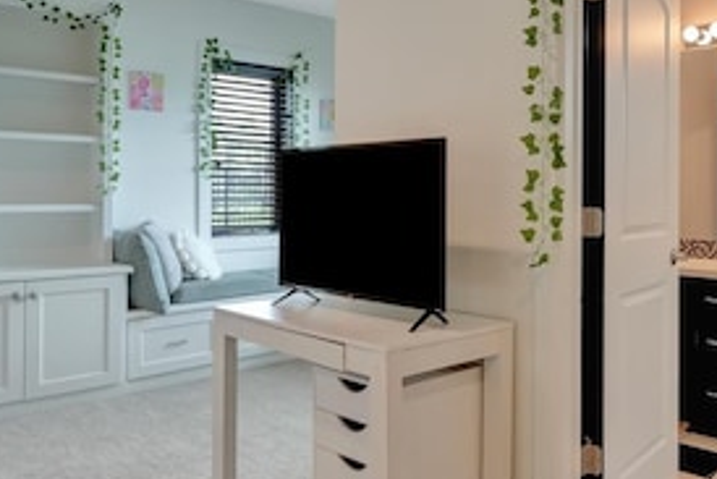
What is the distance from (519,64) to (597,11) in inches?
12.0

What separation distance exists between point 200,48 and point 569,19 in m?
3.96

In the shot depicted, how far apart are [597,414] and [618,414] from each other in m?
0.15

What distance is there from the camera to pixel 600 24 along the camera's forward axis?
213cm

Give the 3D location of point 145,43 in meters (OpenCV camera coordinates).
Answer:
(-1.40, -1.39, 5.37)

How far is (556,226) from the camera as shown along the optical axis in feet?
7.07

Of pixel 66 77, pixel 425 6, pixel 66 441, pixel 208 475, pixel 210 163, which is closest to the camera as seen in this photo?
pixel 425 6

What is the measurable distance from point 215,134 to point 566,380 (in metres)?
4.11

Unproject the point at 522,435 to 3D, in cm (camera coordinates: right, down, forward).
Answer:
(56, 64, 236)

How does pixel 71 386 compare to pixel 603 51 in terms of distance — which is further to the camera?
pixel 71 386

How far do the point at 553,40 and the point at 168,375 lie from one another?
370 centimetres

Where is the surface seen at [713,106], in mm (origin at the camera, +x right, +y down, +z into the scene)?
(1900, -711, 3473)

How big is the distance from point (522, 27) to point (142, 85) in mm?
3679

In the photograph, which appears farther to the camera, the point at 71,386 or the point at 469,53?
the point at 71,386

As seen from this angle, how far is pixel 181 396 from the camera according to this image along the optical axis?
4.80 metres

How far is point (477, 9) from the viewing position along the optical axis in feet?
7.83

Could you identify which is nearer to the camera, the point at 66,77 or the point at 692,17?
the point at 692,17

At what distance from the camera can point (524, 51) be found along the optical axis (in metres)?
2.23

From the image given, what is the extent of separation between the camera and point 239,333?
277 cm

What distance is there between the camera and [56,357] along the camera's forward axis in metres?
4.61

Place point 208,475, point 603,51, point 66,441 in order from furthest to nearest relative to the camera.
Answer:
point 66,441
point 208,475
point 603,51

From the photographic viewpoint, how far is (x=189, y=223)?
18.5 feet

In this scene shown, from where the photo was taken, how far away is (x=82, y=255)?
505 centimetres
